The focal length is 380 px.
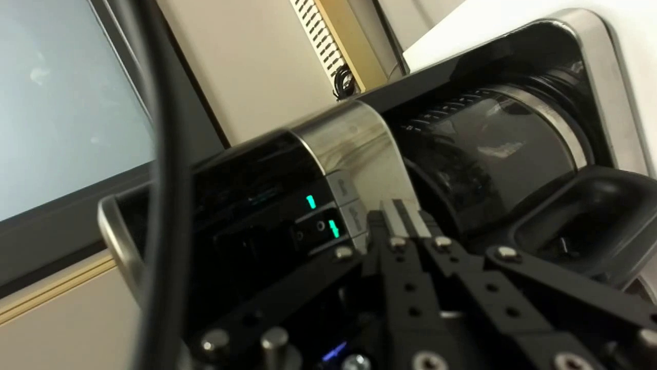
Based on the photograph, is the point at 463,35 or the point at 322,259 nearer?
the point at 322,259

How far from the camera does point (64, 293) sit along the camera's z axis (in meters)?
0.38

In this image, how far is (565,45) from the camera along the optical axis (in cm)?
25.2

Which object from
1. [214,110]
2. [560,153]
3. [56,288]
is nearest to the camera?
[560,153]

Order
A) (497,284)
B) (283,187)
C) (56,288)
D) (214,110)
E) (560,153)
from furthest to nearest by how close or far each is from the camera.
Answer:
(214,110)
(56,288)
(560,153)
(283,187)
(497,284)

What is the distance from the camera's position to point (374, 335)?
3.59 inches

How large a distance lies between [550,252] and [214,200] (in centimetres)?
17.9

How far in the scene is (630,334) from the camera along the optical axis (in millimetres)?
94

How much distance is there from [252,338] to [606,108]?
26.7 centimetres

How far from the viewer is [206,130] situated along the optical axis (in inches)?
21.29

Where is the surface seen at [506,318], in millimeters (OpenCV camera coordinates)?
(41, 31, 87)

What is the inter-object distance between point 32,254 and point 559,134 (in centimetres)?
48.0

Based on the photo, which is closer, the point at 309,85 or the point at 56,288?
the point at 56,288

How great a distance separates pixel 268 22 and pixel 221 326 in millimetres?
611

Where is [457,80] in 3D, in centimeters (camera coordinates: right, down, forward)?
(9.8, -8.2, 29.2)

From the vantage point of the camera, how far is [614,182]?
0.22 meters

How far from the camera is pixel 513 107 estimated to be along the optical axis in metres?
0.26

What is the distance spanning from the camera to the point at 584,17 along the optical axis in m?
0.25

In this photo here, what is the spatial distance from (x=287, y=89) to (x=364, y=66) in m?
0.13

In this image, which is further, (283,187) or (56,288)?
(56,288)

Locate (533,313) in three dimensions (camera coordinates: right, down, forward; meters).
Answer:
(0.048, 0.030, 0.089)

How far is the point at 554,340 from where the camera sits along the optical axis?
0.08 metres
